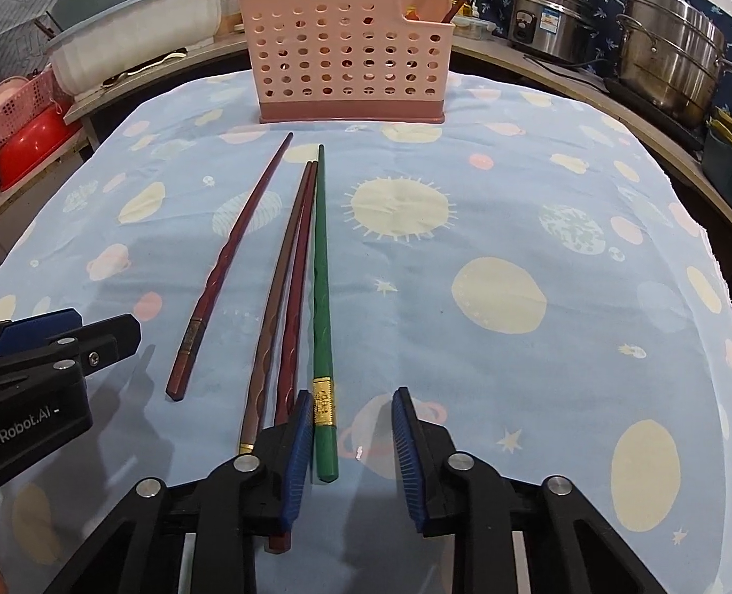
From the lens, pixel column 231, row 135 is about 0.276 m away.
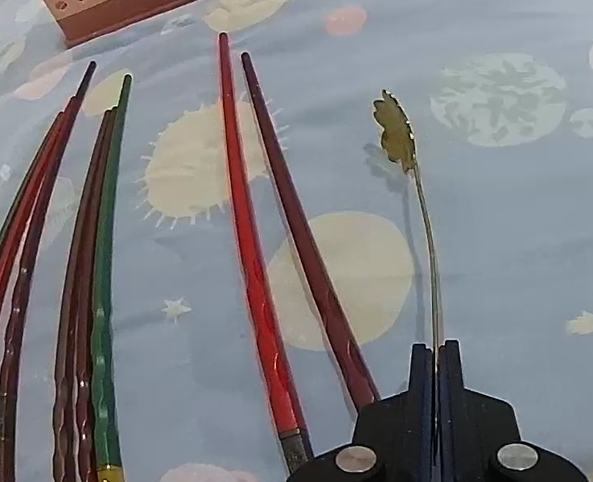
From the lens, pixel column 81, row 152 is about 0.243 m away.
